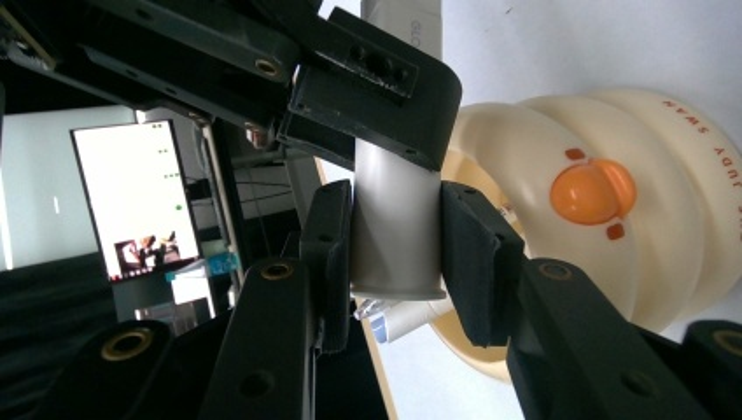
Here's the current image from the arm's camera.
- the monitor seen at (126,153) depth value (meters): 1.36
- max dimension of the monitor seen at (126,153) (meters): 0.54
